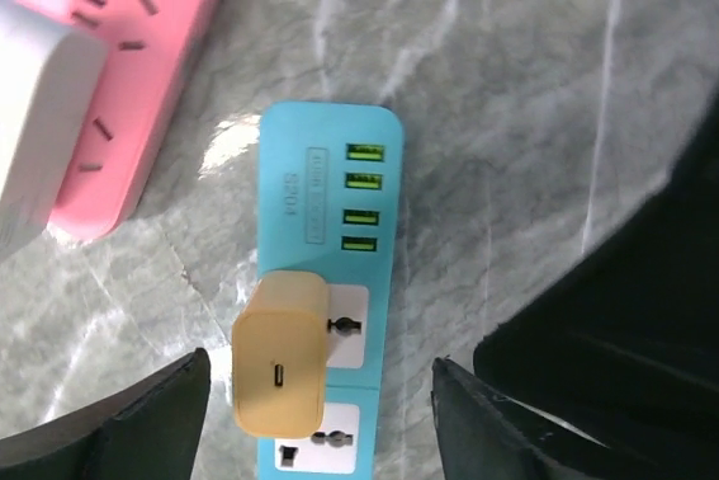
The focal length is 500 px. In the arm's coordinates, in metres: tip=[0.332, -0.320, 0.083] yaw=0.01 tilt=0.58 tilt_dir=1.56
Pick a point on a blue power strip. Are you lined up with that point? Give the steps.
Blue power strip: pixel (323, 191)
Where the gripper would land: (319, 366)
Offset right in the picture ≈ 0.000 m
Offset up in the picture ≈ 0.049 m
Picture right, in the arm's axes = (cos(yaw), sin(yaw)) = (cos(0.01), sin(0.01)) = (1.000, 0.010)
Picture up, in the arm's axes = (-sin(yaw), cos(yaw)) = (-0.010, 1.000)
Move = offset right × picture right + offset up × picture up = 0.000 × (1.000, 0.010) + 0.049 × (-0.010, 1.000) = (0.000, 0.049) m
New position = tip + move = (0.332, -0.320) + (0.000, 0.049) = (0.332, -0.271) m
Length of the move = √(0.000² + 0.049²) = 0.049 m
Lined up (within 0.02 m)? 0.049 ≥ 0.02, so no
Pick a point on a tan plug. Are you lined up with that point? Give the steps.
Tan plug: pixel (279, 371)
Where the gripper would land: (319, 366)
Offset right in the picture ≈ -0.012 m
Offset up in the picture ≈ 0.000 m
Picture right, in the arm's axes = (cos(yaw), sin(yaw)) = (cos(0.01), sin(0.01)) = (1.000, 0.010)
Picture up, in the arm's axes = (-sin(yaw), cos(yaw)) = (-0.010, 1.000)
Move = offset right × picture right + offset up × picture up = -0.012 × (1.000, 0.010) + 0.000 × (-0.010, 1.000) = (-0.012, 0.000) m
New position = tip + move = (0.332, -0.320) + (-0.012, 0.000) = (0.320, -0.320) m
Length of the move = √((-0.012)² + 0.000²) = 0.012 m
Lined up (within 0.02 m)? 0.012 < 0.02, so yes
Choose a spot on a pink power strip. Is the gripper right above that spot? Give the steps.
Pink power strip: pixel (126, 103)
Where the gripper would land: (319, 366)
Offset right in the picture ≈ -0.064 m
Offset up in the picture ≈ 0.077 m
Picture right, in the arm's axes = (cos(yaw), sin(yaw)) = (cos(0.01), sin(0.01)) = (1.000, 0.010)
Picture up, in the arm's axes = (-sin(yaw), cos(yaw)) = (-0.010, 1.000)
Move = offset right × picture right + offset up × picture up = -0.064 × (1.000, 0.010) + 0.077 × (-0.010, 1.000) = (-0.065, 0.076) m
New position = tip + move = (0.332, -0.320) + (-0.065, 0.076) = (0.267, -0.244) m
Length of the move = √((-0.065)² + 0.076²) = 0.100 m
Lined up (within 0.02 m)? 0.100 ≥ 0.02, so no
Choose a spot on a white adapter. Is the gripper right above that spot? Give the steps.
White adapter: pixel (12, 127)
Where the gripper would land: (319, 366)
Offset right in the picture ≈ -0.067 m
Offset up in the picture ≈ 0.067 m
Picture right, in the arm's axes = (cos(yaw), sin(yaw)) = (cos(0.01), sin(0.01)) = (1.000, 0.010)
Picture up, in the arm's axes = (-sin(yaw), cos(yaw)) = (-0.010, 1.000)
Move = offset right × picture right + offset up × picture up = -0.067 × (1.000, 0.010) + 0.067 × (-0.010, 1.000) = (-0.068, 0.066) m
New position = tip + move = (0.332, -0.320) + (-0.068, 0.066) = (0.264, -0.254) m
Length of the move = √((-0.068)² + 0.066²) = 0.095 m
Lined up (within 0.02 m)? 0.095 ≥ 0.02, so no
